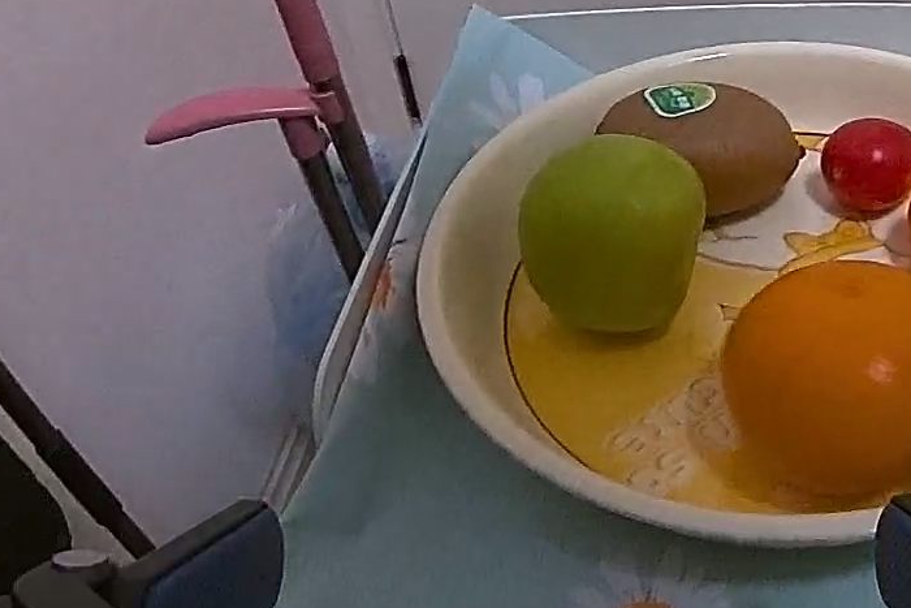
Robot gripper fingers open to 2.2 cm: is the green apple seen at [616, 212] too wide to fit between them? Reply YES or NO.
YES
Could you check if the large round orange seen at [847, 359] is to the left or right of the cream plate seen at [624, 423] in this image?
Right
When the green apple is moved to the large round orange seen at [847, 359], is the motion up or down in the image?
Down
Taking the green apple as the fixed target, in which direction, right or left, must the large round orange seen at [847, 359] travel within the frame?
Left
